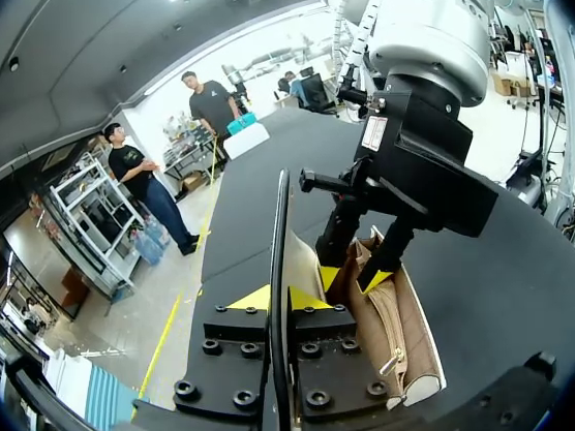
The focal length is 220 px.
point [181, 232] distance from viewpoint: 242.8 centimeters
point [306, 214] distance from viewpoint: 54.8 centimeters
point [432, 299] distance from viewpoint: 24.2 centimeters
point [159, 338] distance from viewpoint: 158.5 centimeters
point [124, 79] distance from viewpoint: 352.0 centimeters
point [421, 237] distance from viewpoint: 32.9 centimeters
